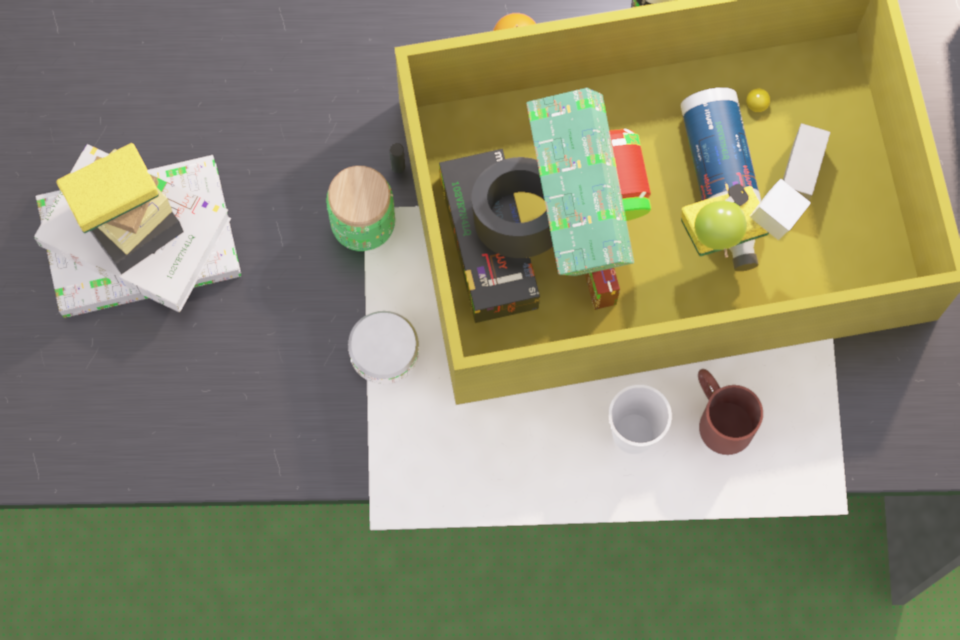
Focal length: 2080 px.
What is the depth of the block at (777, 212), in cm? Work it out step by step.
True span: about 5.5 cm
Endpoints: (765, 228), (794, 191)
Apparent span = sqrt((794 - 765)^2 + (228 - 191)^2) = 47 px
Distance = focal length * true span / apparent span = 2080 * 5.5 / 47 = 243.4 cm
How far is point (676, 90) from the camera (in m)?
2.623
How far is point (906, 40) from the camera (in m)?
2.462
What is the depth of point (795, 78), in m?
2.628
